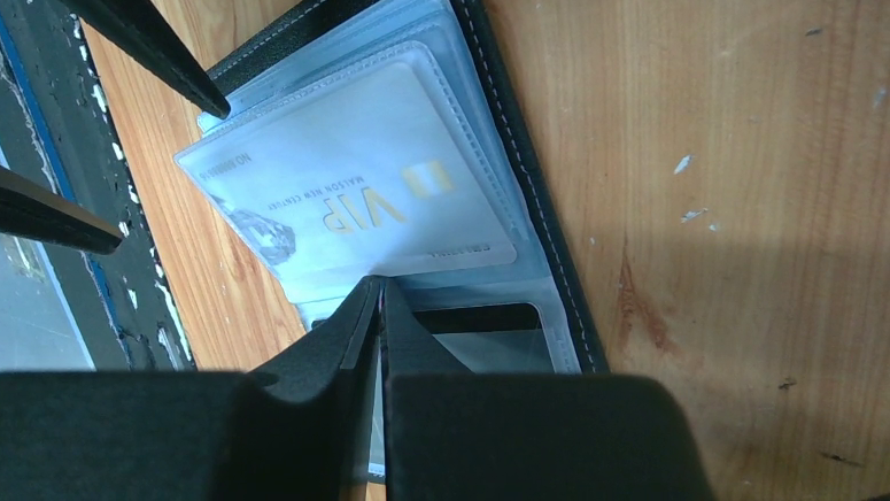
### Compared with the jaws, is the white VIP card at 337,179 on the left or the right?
left

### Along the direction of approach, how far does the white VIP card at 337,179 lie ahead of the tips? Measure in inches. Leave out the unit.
0.4

